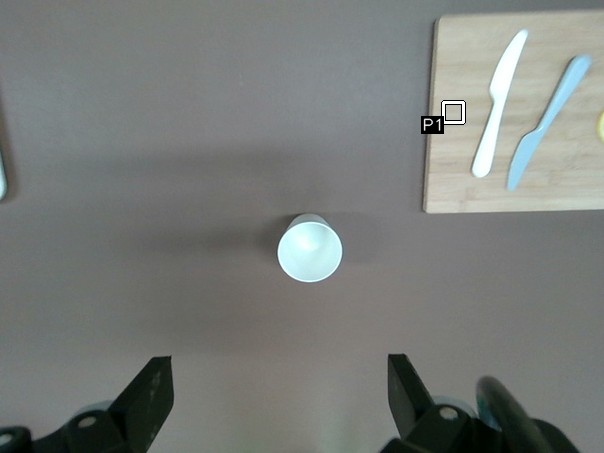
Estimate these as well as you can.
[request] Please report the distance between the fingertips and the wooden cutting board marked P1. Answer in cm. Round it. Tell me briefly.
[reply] The fingertips are 41 centimeters from the wooden cutting board marked P1.
